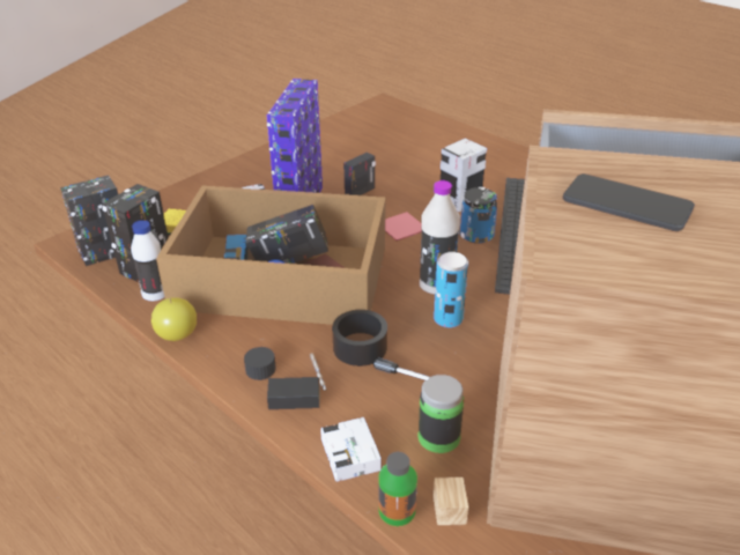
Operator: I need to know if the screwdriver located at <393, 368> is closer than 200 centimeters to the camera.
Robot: yes
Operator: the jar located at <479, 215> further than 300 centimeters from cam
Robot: no
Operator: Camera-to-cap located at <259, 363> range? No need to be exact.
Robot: approx. 127 centimeters
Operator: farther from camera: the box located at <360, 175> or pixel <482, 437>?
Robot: the box located at <360, 175>
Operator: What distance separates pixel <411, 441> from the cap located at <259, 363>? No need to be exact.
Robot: approx. 29 centimeters
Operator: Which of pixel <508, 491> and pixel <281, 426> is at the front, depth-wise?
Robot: pixel <508, 491>
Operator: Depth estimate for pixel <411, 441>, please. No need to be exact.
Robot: approx. 117 centimeters
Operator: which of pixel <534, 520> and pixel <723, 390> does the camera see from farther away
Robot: pixel <534, 520>
